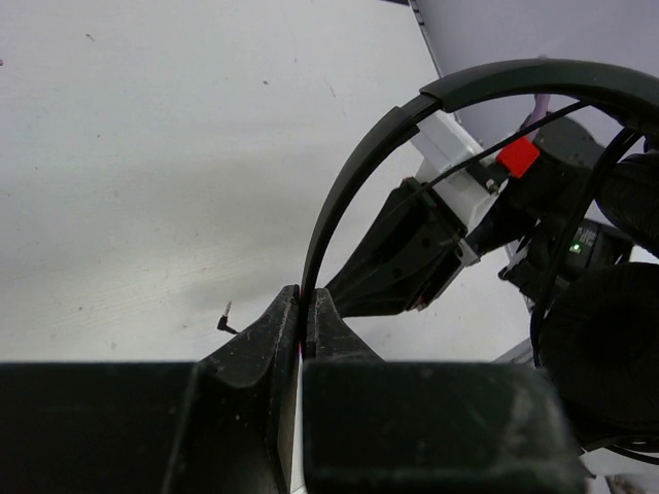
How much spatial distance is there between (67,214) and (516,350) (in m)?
0.68

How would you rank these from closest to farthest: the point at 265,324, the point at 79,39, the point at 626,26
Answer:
1. the point at 265,324
2. the point at 79,39
3. the point at 626,26

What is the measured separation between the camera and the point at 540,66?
9.8cm

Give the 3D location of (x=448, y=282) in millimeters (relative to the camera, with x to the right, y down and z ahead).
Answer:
(97, 24, 309)

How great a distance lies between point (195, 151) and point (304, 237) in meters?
0.16

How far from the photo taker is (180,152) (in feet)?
1.48

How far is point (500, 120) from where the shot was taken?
75.5cm

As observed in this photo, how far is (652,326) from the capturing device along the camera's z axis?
14.6 cm

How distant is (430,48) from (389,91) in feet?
0.73

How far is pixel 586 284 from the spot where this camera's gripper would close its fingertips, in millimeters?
114

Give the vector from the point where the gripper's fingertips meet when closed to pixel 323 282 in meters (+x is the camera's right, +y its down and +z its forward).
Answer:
(0.008, 0.023, 0.358)

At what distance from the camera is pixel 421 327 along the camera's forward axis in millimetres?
575

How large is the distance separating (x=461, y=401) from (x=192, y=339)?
40.8 centimetres

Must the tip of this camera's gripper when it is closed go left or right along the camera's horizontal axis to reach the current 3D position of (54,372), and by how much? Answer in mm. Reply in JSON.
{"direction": "left", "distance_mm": 18}

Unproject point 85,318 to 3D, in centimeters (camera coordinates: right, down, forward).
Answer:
(-21.4, 6.1, 36.3)

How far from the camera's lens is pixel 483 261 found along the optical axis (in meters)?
0.69

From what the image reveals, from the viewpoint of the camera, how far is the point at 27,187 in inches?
14.36

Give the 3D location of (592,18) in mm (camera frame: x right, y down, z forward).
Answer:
(418, -359, 617)

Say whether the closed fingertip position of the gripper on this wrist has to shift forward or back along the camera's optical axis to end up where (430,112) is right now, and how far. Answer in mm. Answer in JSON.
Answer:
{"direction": "back", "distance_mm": 47}

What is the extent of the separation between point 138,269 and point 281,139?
248 mm

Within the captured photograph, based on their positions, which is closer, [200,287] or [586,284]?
[586,284]

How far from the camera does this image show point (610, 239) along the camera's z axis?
304 millimetres

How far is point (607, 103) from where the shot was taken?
108 millimetres

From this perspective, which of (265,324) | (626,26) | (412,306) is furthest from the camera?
(626,26)

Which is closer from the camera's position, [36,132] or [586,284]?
[586,284]

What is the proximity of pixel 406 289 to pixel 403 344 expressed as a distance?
10.23 inches

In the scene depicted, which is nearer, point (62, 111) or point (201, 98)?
point (62, 111)
